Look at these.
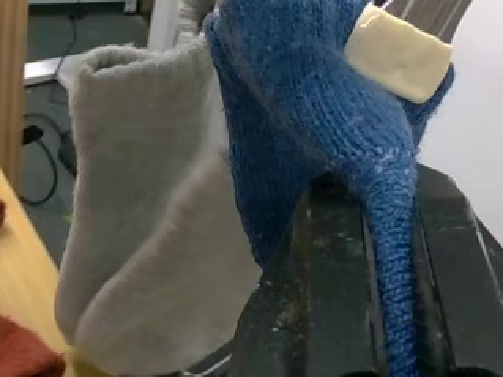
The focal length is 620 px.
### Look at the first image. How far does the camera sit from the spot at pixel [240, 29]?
100 millimeters

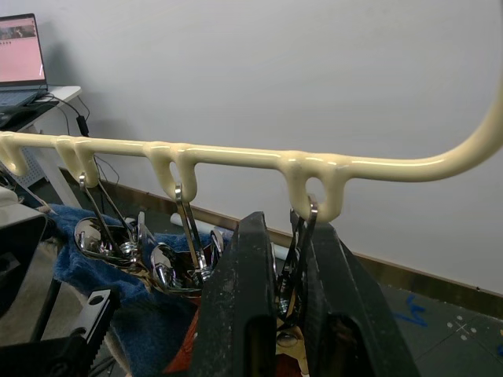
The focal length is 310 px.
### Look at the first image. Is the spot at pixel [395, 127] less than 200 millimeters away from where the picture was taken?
Yes

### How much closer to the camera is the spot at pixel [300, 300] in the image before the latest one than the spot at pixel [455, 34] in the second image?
531 millimeters

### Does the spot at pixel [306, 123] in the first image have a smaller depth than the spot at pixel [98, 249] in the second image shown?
Yes

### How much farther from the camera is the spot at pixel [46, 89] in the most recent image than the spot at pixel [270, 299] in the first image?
937 millimeters

